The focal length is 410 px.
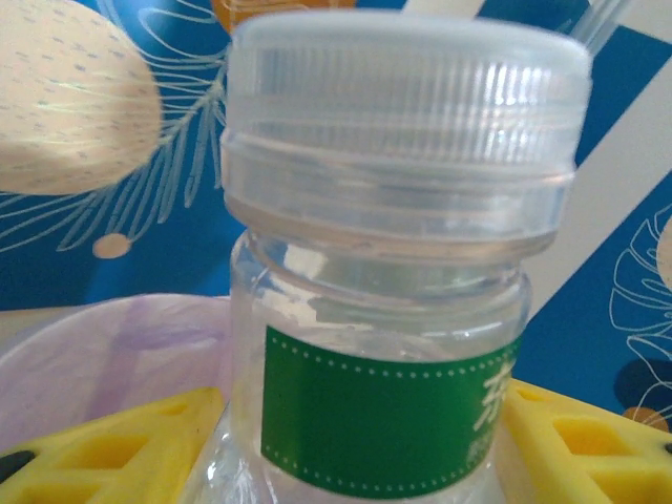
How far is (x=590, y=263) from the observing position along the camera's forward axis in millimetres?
698

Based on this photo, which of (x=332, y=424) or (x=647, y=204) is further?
(x=647, y=204)

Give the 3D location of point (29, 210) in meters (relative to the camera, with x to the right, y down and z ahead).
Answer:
(-0.278, -0.037, 0.371)

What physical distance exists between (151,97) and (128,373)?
0.240m

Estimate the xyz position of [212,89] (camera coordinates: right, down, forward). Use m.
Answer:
(-0.120, -0.157, 0.399)

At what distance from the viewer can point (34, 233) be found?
0.386 metres

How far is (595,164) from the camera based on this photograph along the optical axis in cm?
69.3

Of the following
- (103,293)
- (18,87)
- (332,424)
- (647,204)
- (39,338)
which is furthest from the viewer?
(647,204)

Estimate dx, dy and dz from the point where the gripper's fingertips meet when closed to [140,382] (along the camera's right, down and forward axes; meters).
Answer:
(-0.164, 0.074, 0.245)

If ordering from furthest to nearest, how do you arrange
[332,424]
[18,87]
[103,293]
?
[103,293]
[18,87]
[332,424]

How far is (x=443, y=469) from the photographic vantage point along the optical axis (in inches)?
2.62

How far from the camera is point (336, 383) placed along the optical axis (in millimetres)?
64

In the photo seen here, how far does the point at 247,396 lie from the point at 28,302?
47.0 centimetres

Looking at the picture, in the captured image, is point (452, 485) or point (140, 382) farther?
point (140, 382)

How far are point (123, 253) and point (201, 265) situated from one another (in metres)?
0.102

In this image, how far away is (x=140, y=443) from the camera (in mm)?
71

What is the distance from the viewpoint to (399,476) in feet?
0.215

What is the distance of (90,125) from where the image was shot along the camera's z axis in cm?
35.5

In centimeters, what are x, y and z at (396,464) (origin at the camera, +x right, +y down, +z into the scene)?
(0.9, 3.4, 6.5)

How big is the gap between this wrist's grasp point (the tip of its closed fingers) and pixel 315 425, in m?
0.028

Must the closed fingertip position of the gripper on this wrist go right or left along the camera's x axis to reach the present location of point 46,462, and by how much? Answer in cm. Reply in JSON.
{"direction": "left", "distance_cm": 4.5}

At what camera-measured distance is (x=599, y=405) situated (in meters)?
0.684

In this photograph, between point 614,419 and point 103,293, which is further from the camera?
point 103,293

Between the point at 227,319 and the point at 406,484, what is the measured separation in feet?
0.957

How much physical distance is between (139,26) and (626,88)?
0.715 meters

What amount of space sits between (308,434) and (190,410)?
1.00 inches

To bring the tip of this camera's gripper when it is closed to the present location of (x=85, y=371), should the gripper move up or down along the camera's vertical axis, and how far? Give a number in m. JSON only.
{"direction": "down", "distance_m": 0.051}
